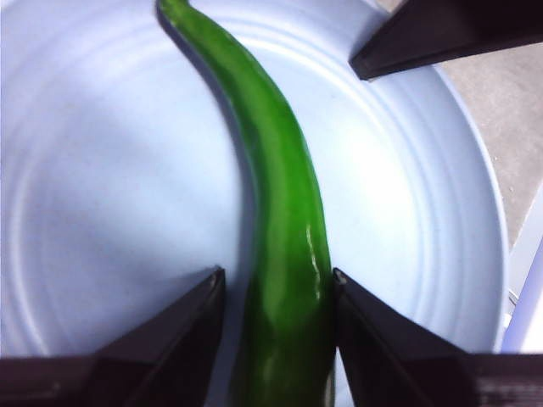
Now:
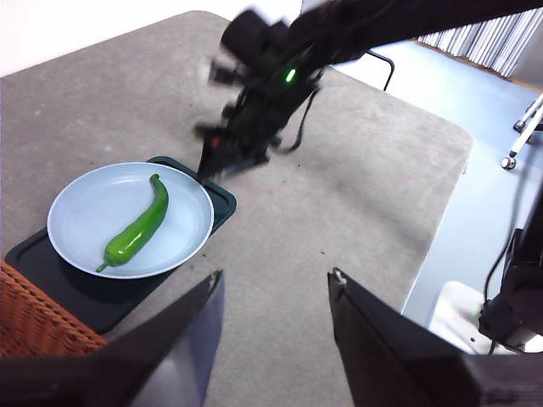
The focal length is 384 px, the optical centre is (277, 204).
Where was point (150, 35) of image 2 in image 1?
out of view
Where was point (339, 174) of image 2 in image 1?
out of view
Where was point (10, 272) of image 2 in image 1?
out of view
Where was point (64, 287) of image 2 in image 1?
out of view
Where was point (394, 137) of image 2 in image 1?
out of view
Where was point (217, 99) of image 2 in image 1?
out of view
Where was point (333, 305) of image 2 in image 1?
on the gripper
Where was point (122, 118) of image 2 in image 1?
out of view
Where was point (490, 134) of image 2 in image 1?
out of view
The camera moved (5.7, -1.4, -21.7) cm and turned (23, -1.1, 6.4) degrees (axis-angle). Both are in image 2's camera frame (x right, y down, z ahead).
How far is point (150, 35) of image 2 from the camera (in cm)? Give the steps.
In image 1: out of view, so can't triangulate
Estimated depth ≈ 89.1 cm
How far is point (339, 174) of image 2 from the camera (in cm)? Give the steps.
In image 1: out of view, so can't triangulate
Estimated depth ≈ 67.8 cm
